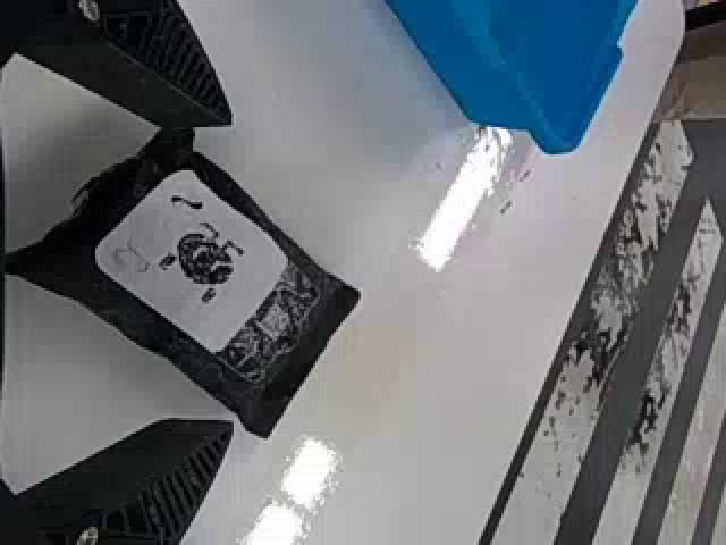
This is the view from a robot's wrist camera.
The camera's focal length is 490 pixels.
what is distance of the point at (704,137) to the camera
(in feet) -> Approx. 8.5 feet
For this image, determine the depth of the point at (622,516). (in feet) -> Approx. 7.2 feet
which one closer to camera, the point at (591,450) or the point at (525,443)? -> The point at (525,443)
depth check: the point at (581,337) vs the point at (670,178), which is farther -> The point at (670,178)
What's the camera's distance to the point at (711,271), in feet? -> Approx. 9.1 feet
